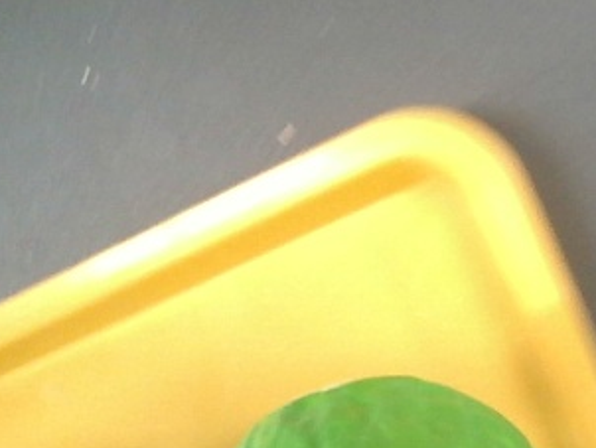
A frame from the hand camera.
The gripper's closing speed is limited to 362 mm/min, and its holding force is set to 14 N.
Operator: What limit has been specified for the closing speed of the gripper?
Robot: 362 mm/min.
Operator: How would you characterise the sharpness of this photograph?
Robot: Somewhat blurry and soft.
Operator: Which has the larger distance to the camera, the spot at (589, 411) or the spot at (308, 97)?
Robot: the spot at (308, 97)
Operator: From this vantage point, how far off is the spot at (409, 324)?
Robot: 27.9cm
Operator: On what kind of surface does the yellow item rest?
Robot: The yellow tray rests on a dark grey surface.
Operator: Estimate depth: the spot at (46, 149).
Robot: 32.1cm
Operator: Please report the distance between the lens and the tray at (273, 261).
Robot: 29.5cm
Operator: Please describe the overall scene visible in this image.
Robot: A yellow tray with a raised rim and a rounded corner lies on a dark grey surface that bears a few pale marks. Part of a green, rounded object is visible at the bottom edge of the image, within the tray's outline.
